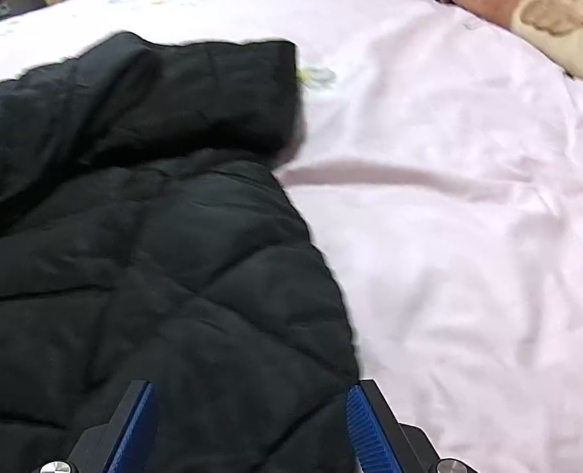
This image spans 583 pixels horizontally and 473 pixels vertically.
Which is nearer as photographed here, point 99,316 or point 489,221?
point 99,316

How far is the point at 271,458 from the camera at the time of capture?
0.422 feet

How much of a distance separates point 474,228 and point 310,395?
0.186 m

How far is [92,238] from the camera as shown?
0.241 meters

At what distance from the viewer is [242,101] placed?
32.5 cm

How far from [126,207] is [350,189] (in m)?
0.161

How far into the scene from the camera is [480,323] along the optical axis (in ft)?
0.716

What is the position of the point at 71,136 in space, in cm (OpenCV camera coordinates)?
(-17.4, -8.6, 29.6)

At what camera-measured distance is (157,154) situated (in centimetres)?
30.7

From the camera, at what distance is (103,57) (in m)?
0.338

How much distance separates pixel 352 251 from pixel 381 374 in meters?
0.085

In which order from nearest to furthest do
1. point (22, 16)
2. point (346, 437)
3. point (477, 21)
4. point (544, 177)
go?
1. point (346, 437)
2. point (544, 177)
3. point (477, 21)
4. point (22, 16)

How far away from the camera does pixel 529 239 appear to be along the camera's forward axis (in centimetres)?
26.2

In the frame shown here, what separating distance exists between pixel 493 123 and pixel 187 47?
0.304 m

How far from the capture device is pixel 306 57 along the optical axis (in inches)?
19.06

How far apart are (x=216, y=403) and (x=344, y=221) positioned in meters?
0.165

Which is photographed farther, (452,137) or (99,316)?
(452,137)

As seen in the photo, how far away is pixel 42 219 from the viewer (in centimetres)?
26.2

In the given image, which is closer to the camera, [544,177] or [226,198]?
[226,198]

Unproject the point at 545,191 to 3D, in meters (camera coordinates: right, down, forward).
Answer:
(0.214, -0.043, 0.302)

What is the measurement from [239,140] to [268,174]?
0.156 ft

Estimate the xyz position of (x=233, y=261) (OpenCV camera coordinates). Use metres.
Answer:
(-0.030, 0.013, 0.211)

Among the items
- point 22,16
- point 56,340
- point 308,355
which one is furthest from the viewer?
point 22,16
